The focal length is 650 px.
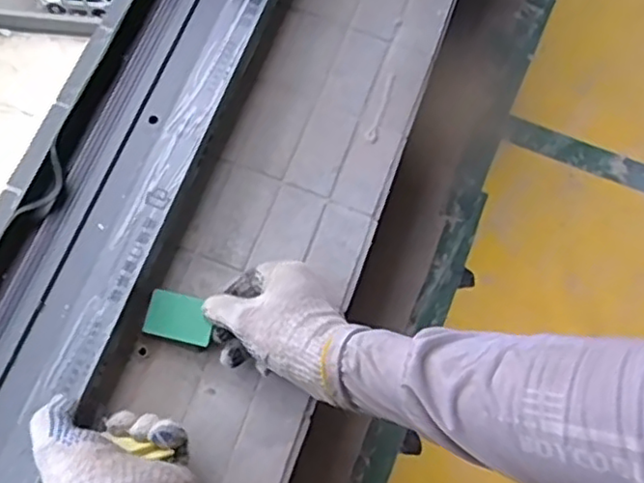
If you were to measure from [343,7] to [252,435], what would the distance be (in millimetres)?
458

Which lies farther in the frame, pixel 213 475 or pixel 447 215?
pixel 447 215

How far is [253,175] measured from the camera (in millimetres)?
633

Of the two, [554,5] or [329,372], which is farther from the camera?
[554,5]

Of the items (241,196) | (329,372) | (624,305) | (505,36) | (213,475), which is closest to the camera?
(329,372)

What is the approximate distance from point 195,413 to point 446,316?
0.315 metres

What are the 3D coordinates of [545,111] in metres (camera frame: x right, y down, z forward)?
(0.294, -0.172, 0.859)

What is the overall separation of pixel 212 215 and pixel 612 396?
15.27 inches

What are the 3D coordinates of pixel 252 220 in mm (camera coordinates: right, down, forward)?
(-67, -20, 615)

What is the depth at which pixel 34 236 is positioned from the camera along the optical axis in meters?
0.549

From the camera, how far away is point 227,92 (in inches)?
24.22

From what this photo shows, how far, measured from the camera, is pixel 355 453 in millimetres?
686

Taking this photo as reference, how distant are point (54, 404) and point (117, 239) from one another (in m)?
0.149

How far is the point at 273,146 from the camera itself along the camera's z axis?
64.6 cm

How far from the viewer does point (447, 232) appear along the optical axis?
2.567 ft

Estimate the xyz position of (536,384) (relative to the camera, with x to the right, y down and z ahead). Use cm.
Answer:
(12.7, 8.5, 38.6)

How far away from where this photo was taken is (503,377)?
15.79 inches

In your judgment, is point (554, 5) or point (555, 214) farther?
point (554, 5)

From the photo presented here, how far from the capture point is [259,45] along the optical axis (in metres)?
0.674

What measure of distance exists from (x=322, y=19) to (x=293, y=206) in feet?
0.728

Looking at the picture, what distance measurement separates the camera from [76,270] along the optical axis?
545 mm

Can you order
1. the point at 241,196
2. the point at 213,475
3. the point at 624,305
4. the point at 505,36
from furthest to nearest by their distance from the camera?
1. the point at 505,36
2. the point at 624,305
3. the point at 241,196
4. the point at 213,475

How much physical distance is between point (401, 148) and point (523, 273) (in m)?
0.233
